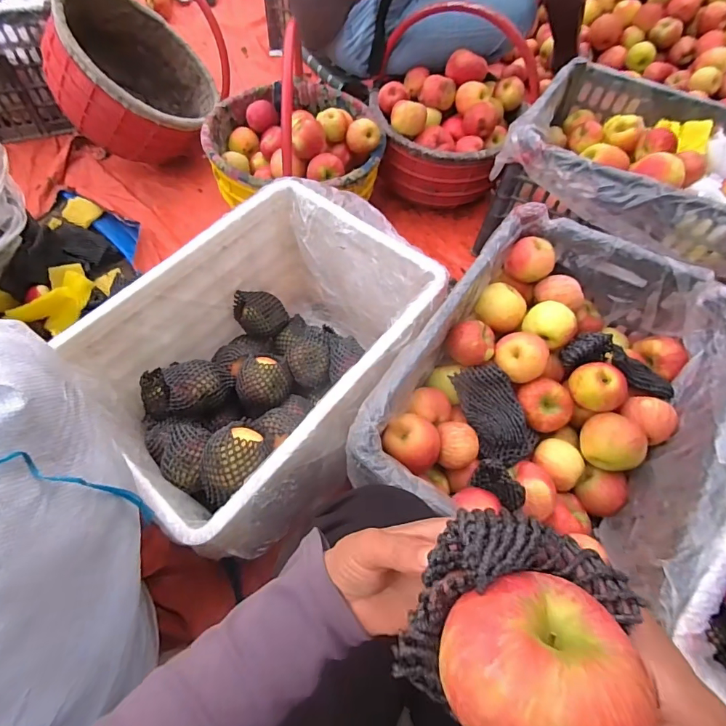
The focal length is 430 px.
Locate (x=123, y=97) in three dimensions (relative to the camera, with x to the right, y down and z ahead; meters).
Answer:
(-0.515, -0.570, 0.884)

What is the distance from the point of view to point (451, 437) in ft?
1.870

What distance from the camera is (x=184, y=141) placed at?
1011mm

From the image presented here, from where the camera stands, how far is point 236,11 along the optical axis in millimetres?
1671

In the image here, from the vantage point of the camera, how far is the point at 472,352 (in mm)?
608

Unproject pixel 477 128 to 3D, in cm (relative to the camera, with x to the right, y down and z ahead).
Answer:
(25.1, -52.3, 96.5)

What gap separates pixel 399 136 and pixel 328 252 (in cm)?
40.1

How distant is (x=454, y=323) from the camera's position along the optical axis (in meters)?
0.620

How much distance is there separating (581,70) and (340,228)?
70.4cm

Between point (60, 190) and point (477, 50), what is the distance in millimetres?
1095

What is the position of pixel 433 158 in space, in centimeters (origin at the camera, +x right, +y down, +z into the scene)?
(15.3, -45.4, 95.4)

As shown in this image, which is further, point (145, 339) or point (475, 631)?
point (145, 339)

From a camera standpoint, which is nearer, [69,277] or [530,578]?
[530,578]

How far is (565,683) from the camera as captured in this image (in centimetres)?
15.4

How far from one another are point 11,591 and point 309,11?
4.290 ft

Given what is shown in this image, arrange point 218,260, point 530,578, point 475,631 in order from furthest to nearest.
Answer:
point 218,260 → point 530,578 → point 475,631

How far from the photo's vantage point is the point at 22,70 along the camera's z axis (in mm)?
1054

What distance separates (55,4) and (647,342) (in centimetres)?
129.9

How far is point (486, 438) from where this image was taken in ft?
2.029

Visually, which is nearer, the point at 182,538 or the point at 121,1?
the point at 182,538

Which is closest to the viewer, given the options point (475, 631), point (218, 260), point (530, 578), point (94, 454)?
point (475, 631)

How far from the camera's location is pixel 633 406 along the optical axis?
0.615 meters

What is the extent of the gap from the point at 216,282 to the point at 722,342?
2.533ft
